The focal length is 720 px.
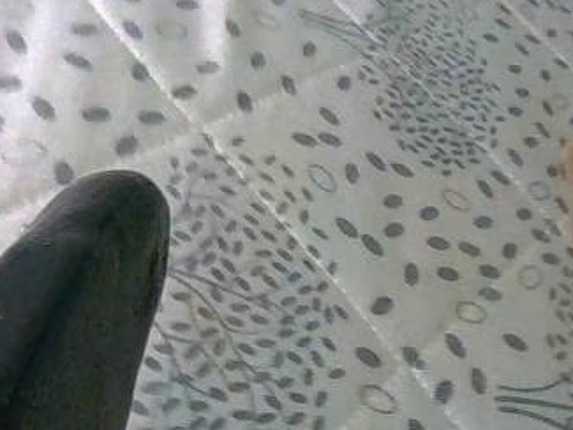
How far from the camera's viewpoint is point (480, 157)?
282 millimetres

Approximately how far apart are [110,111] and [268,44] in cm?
7.2

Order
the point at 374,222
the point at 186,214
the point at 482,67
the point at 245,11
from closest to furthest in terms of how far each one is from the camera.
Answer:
the point at 186,214 → the point at 374,222 → the point at 245,11 → the point at 482,67

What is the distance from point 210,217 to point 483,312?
99 millimetres

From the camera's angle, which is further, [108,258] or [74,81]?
[74,81]

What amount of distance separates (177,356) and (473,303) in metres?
0.104

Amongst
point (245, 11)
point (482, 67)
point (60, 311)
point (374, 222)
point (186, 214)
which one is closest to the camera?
point (60, 311)

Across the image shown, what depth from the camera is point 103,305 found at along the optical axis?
8.0 cm

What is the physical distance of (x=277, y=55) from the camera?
0.883ft

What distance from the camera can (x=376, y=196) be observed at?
0.251 meters

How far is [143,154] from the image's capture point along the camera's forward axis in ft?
0.738

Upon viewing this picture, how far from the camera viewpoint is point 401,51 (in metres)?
0.299

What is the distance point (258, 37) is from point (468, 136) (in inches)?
3.67

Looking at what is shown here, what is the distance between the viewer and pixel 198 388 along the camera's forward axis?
193mm

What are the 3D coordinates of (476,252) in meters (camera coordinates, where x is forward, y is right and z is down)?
(0.255, 0.069, 0.014)

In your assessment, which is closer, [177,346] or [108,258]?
[108,258]

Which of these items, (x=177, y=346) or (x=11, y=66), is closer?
(x=177, y=346)

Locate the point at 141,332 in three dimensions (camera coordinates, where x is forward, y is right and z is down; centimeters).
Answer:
(9.7, -1.9, 1.5)

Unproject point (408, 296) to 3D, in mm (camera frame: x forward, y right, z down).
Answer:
(234, 41, 27)

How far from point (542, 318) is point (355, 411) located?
86 millimetres

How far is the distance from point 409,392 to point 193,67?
13.1 centimetres

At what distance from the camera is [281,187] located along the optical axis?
23.7 centimetres

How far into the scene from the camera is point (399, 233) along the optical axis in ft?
0.807
